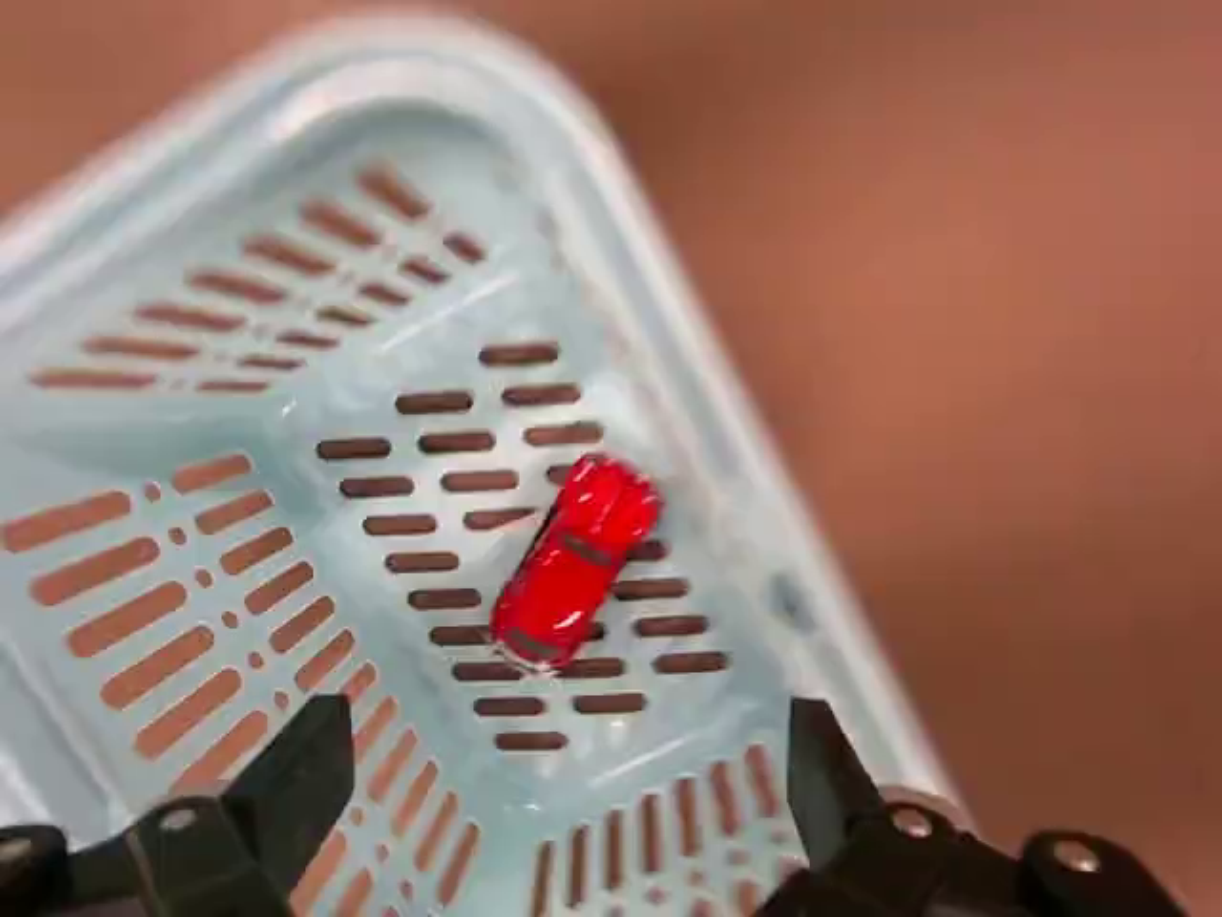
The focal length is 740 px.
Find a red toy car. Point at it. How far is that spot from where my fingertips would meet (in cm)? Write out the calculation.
Where the fingertips would meet: at (575, 709), depth: about 15.6 cm
Red toy car: at (608, 505), depth: about 32.3 cm
Forward = object depth - fingertip depth = 32.3 - 15.6 = 16.7 cm
Right of the fingertips: about 0.6 cm
Down from the fingertips: about -3.5 cm
Straight-line distance = sqrt(forward^2 + right^2 + down^2) = sqrt(16.7^2 + 0.6^2 + (-3.5)^2) = 17.1 cm
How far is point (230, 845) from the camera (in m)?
0.09
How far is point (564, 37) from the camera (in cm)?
33.5
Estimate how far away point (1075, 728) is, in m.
0.38
